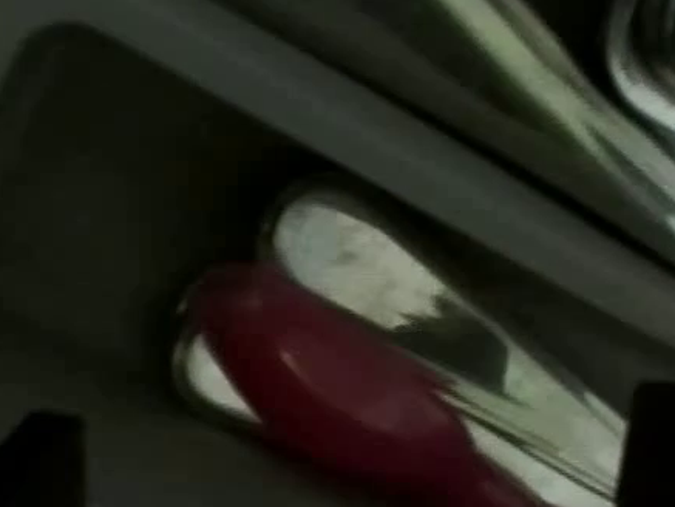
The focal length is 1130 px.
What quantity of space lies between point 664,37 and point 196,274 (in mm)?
76

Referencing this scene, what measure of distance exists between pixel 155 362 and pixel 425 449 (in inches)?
1.77

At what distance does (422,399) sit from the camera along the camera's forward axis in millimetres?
175

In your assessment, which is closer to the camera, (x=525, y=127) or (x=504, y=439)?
(x=525, y=127)

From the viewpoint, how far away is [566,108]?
161 mm

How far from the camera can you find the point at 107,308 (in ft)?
0.592

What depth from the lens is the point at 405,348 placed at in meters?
0.180

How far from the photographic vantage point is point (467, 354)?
0.606 feet

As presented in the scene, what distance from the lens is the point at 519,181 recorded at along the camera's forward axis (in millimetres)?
166

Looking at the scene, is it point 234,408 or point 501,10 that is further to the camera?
point 234,408

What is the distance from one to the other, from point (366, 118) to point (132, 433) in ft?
0.200

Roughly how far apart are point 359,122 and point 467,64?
24 millimetres

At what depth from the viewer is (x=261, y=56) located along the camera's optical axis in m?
0.137

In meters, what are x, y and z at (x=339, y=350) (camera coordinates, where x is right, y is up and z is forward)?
(0.000, -0.014, 0.170)

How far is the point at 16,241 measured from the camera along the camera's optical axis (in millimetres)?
173

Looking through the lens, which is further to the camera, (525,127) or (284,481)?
(284,481)

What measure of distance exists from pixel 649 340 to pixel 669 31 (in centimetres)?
5.3

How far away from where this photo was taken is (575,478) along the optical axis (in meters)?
0.197

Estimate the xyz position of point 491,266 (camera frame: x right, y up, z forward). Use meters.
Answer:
(0.024, -0.002, 0.188)

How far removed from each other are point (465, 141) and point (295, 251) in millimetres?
30

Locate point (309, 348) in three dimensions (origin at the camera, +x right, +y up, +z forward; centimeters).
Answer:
(-0.4, -1.4, 16.9)
